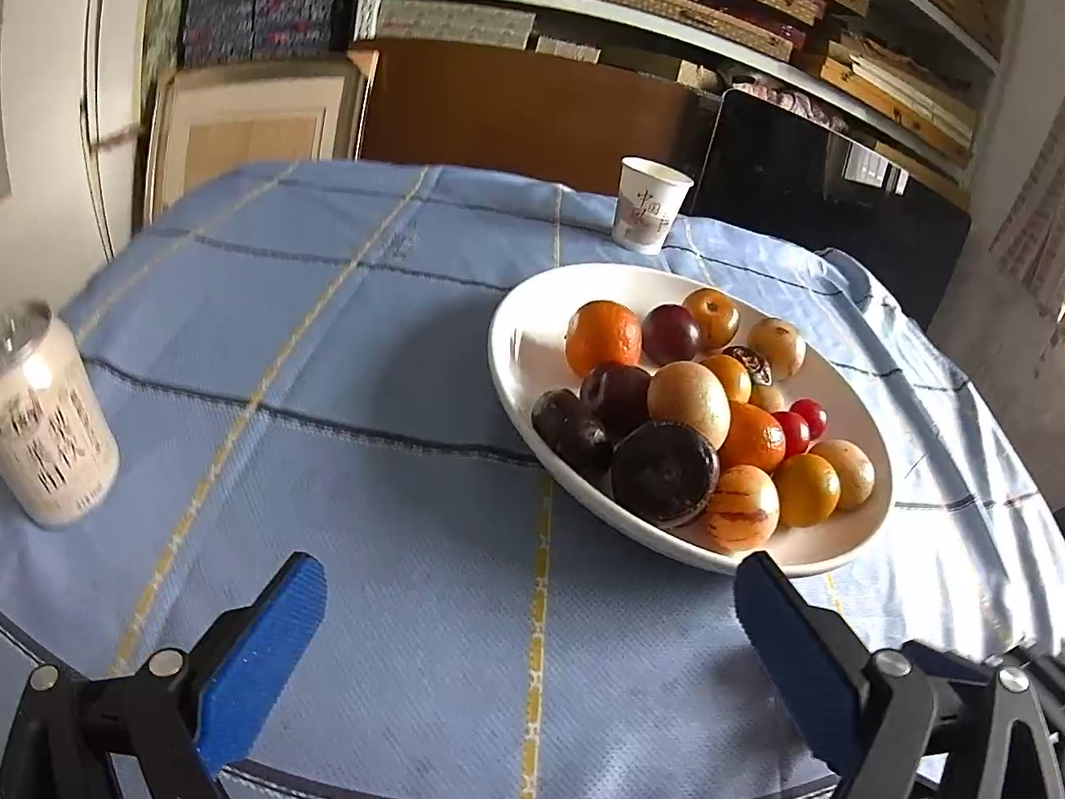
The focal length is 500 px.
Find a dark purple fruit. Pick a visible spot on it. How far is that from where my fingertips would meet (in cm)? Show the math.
Where the fingertips would meet: pixel (528, 549), depth ≈ 13.1 cm
Dark purple fruit: pixel (665, 468), depth ≈ 18.5 cm
Forward = object depth - fingertip depth = 18.5 - 13.1 = 5.4 cm
Right of the fingertips ≈ 5.2 cm
Down from the fingertips ≈ -1.6 cm
Distance = √(forward² + right² + down²) = √(5.4² + 5.2² + (-1.6)²) = 7.7 cm
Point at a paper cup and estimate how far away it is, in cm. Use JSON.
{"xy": [651, 192], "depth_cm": 42.7}
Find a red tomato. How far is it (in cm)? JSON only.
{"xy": [805, 409], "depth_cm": 27.8}
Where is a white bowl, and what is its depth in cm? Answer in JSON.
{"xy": [529, 324], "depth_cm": 29.0}
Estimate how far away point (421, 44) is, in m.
0.960
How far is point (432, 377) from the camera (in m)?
0.277
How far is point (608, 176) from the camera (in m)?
1.170
